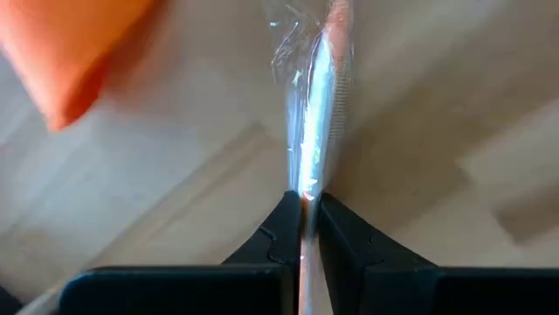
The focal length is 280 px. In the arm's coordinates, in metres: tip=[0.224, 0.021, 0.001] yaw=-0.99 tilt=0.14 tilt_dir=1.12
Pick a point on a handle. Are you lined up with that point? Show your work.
Handle: at (307, 194)
Spot straight below the gripper: (307, 209)
Error right in the picture ≈ 0.000 m
Error up in the picture ≈ 0.009 m
Picture right, in the arm's axes = (cos(yaw), sin(yaw)) = (cos(-0.99), sin(-0.99)) = (0.549, -0.836)
Picture up, in the arm's axes = (-sin(yaw), cos(yaw)) = (0.836, 0.549)
Move = error right · picture right + error up · picture up = 0.000 · (0.549, -0.836) + 0.009 · (0.836, 0.549) = (0.008, 0.005) m
Goal = tip + move = (0.224, 0.021) + (0.008, 0.005) = (0.232, 0.026) m
Distance to move = √(0.008² + 0.005²) = 0.009 m
Lined up (within 0.02 m)? 0.009 < 0.02, so yes
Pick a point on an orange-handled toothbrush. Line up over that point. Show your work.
Orange-handled toothbrush: at (327, 79)
Spot straight below the gripper: (307, 209)
Error right in the picture ≈ 0.005 m
Error up in the picture ≈ 0.048 m
Picture right, in the arm's axes = (cos(yaw), sin(yaw)) = (cos(-0.99), sin(-0.99)) = (0.549, -0.836)
Picture up, in the arm's axes = (-sin(yaw), cos(yaw)) = (0.836, 0.549)
Move = error right · picture right + error up · picture up = 0.005 · (0.549, -0.836) + 0.048 · (0.836, 0.549) = (0.043, 0.022) m
Goal = tip + move = (0.224, 0.021) + (0.043, 0.022) = (0.267, 0.043) m
Distance to move = √(0.043² + 0.022²) = 0.048 m
Lined up before moving (within 0.02 m)? 0.048 ≥ 0.02, so no
